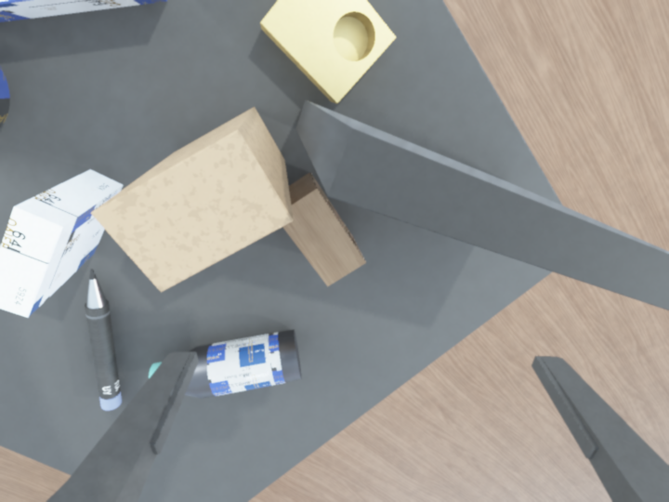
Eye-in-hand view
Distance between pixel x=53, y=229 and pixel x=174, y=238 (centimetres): 9.4
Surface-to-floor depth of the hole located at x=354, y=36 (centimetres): 2.2
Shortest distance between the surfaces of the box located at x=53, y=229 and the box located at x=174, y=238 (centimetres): 4.8
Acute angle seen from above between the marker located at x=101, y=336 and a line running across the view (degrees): 82
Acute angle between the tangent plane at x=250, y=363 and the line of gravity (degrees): 53
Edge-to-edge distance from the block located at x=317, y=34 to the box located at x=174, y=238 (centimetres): 4.3
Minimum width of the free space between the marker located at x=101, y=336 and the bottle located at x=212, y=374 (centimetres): 3.6
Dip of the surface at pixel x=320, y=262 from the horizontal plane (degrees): 0
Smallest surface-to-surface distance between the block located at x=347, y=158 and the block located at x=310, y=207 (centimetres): 2.8
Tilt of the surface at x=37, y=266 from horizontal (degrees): 0
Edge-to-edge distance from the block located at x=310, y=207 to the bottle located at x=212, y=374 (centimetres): 7.1
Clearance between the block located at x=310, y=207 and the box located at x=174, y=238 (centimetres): 2.0
